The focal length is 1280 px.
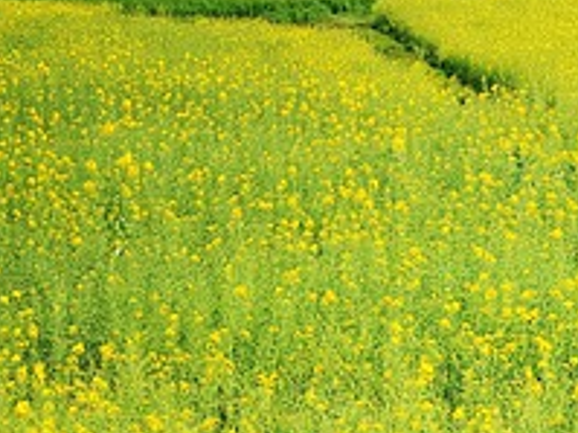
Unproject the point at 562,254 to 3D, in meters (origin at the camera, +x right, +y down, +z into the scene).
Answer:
(2.21, 0.30, 11.04)

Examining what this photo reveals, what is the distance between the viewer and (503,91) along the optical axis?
19459mm

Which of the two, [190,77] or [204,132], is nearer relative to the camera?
[204,132]

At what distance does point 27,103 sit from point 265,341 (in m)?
9.31

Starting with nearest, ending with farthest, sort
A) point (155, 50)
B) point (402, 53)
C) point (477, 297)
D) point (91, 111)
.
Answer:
1. point (477, 297)
2. point (91, 111)
3. point (155, 50)
4. point (402, 53)

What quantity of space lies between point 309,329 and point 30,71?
1150 cm

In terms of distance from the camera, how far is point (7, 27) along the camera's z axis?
85.7ft

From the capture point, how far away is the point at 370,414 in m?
8.20

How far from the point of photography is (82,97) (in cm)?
1770

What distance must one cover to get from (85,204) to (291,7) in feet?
82.4

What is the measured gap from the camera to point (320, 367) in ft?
29.0

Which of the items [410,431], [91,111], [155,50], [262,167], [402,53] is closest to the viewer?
[410,431]

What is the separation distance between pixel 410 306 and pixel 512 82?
35.9 feet

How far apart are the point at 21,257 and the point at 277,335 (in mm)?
2645

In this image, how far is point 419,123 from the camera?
16.2m

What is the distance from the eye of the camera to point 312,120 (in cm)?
1647

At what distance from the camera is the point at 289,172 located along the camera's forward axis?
13.3 metres

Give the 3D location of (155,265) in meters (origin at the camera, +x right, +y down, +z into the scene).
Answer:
(-1.08, 0.40, 10.37)

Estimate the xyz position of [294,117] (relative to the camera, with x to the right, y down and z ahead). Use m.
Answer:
(0.06, -1.29, 16.93)

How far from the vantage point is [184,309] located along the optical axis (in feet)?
31.4

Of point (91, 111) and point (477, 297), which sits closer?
point (477, 297)

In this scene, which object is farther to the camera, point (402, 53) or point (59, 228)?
point (402, 53)

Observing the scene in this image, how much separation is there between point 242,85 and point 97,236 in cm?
791
